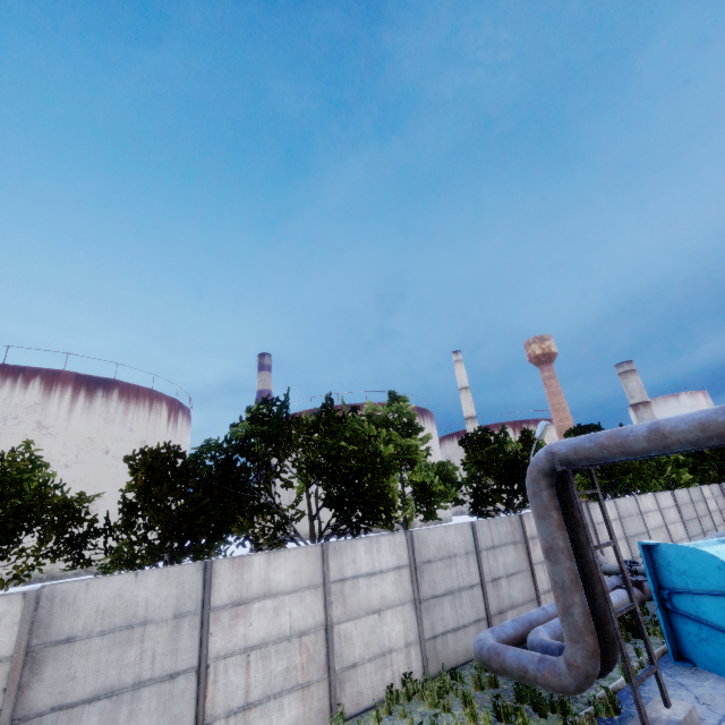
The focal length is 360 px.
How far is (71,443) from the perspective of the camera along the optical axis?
57031mm

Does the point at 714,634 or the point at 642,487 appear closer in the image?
the point at 714,634

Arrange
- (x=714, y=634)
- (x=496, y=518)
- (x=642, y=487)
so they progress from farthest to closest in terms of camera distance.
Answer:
1. (x=642, y=487)
2. (x=496, y=518)
3. (x=714, y=634)

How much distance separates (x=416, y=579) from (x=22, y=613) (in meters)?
8.91

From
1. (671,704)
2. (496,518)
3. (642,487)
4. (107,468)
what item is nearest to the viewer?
(671,704)

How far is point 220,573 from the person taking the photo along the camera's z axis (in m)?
8.02

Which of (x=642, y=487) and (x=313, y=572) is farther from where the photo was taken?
(x=642, y=487)

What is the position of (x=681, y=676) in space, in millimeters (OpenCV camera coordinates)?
(7663, 7554, 8711)

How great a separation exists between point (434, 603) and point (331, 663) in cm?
358

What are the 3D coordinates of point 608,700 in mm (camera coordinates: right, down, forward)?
(5151, 7069, 7578)

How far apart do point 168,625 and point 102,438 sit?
218 feet

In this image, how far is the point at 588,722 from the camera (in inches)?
277

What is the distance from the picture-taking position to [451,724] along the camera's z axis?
7199 millimetres

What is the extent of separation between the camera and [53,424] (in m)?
56.1

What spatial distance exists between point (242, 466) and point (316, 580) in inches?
194

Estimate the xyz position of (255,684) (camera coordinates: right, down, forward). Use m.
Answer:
(-2.26, 6.80, 7.64)

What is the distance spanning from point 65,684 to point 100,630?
786 mm

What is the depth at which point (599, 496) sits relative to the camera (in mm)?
7871

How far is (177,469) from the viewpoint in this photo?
1170 centimetres

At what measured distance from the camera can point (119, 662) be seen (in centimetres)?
663

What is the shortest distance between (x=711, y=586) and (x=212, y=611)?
11.6 m

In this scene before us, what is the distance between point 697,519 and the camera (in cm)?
2472

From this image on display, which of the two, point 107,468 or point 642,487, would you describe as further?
point 107,468
